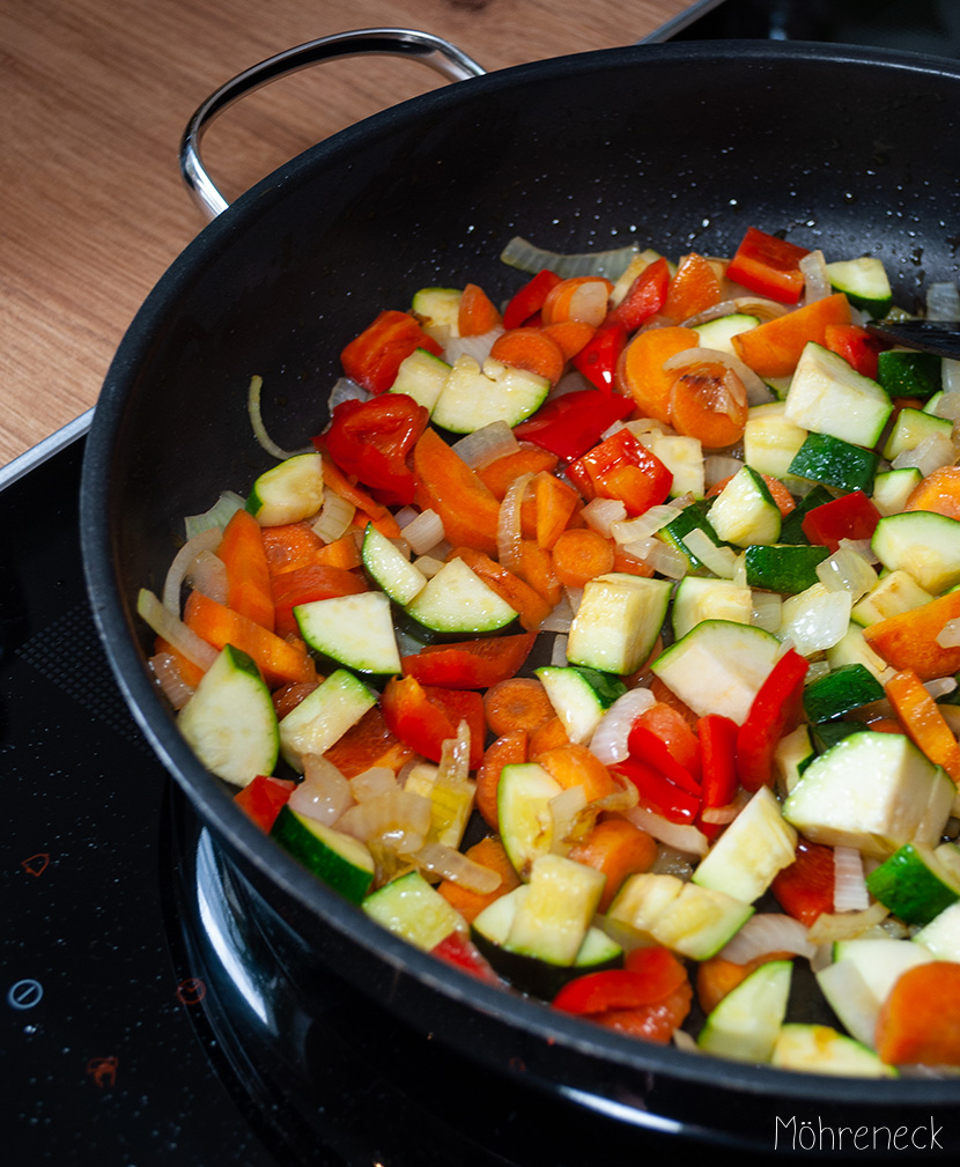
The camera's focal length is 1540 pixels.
[INFO] width of the red bell pepper piece at pixel column 770, row 721 in scene (inches): 0.5
[INFO] the white vegetable cube at pixel column 835, row 398 width across (inches): 0.9
[INFO] the red bell pepper piece at pixel column 770, row 721 or the sliced onion at pixel column 567, row 261 in front: red bell pepper piece
